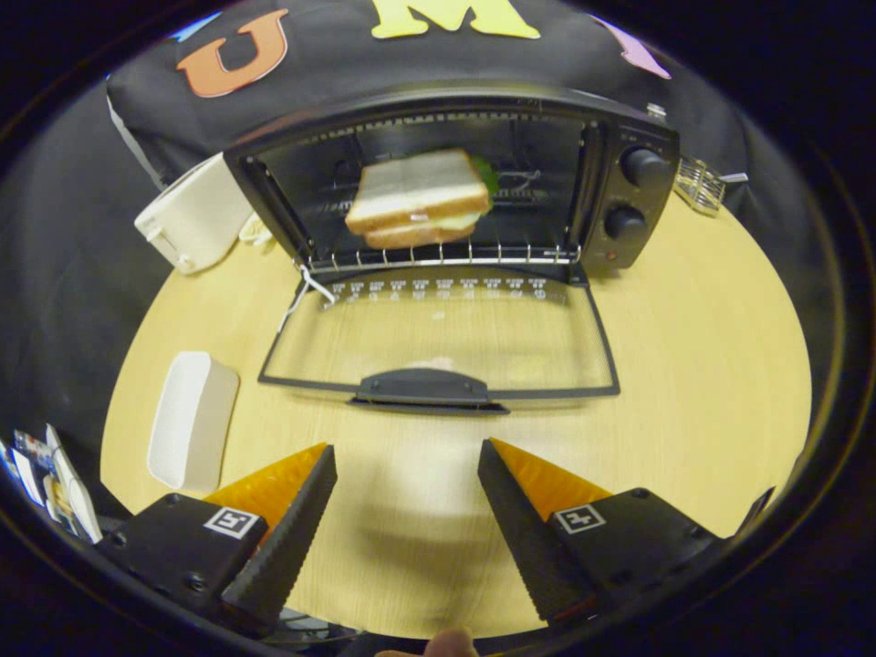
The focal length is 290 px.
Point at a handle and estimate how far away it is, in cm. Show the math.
Position in the image: (424, 388)
Opposite edges: (358, 386), (487, 394)
Span in the image = sqrt((487 - 358)^2 + (394 - 386)^2) = 129 px
True span ≈ 8.3 cm
Depth = focal length * true span / span in the image = 290 * 8.3 / 129 = 18.7 cm
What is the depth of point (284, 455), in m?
0.21
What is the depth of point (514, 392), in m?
0.17
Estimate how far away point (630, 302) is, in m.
0.23
